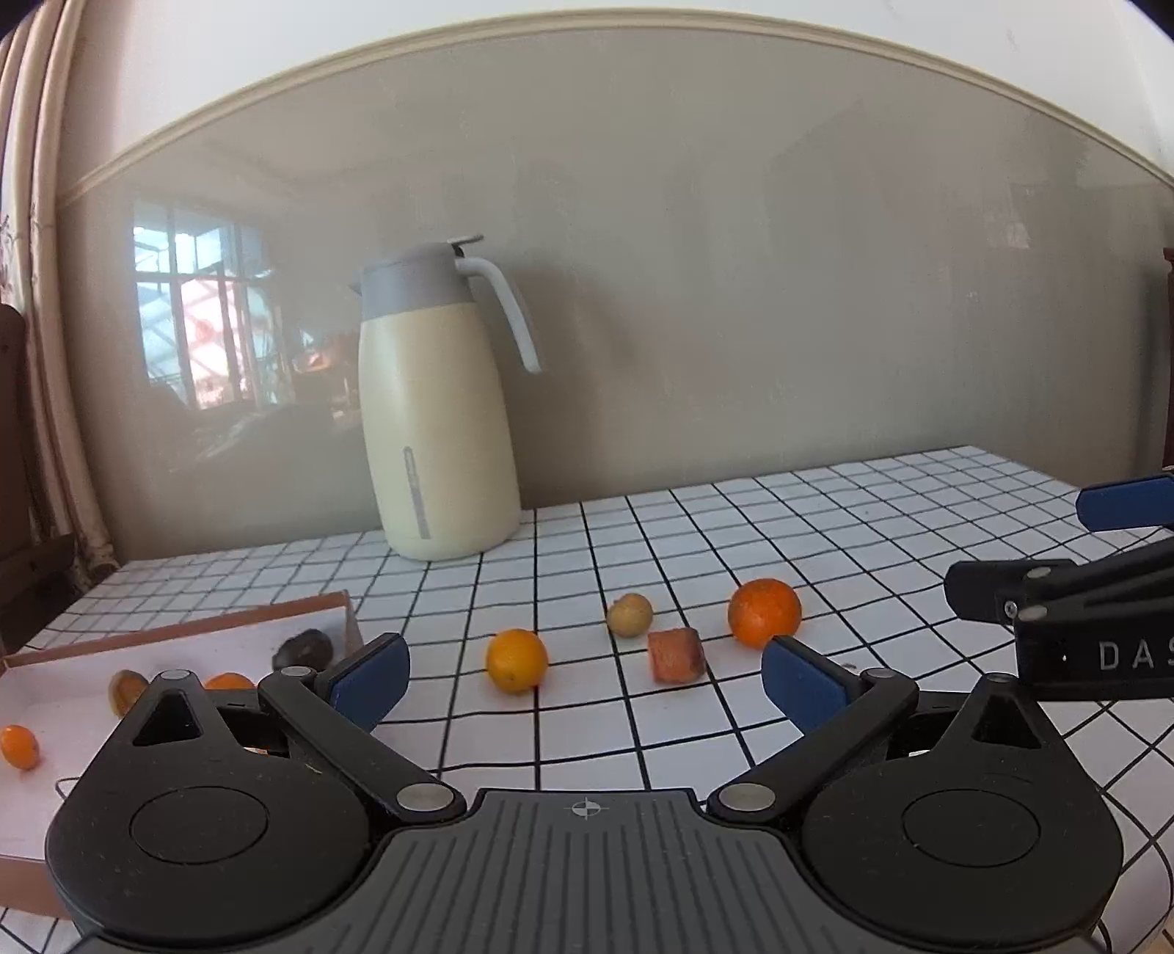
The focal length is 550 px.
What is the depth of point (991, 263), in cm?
55.5
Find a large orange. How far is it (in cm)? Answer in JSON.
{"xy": [764, 607], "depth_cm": 28.9}
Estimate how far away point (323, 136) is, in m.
0.47
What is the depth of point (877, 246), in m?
0.55
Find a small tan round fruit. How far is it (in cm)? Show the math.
Position in the image: (629, 617)
Endpoints: (607, 615), (653, 615)
Apparent span = 653 - 607 = 46 px
Actual span ≈ 2.8 cm
Distance from the camera = focal length * actual span / apparent span = 550 * 2.8 / 46 = 33.5 cm
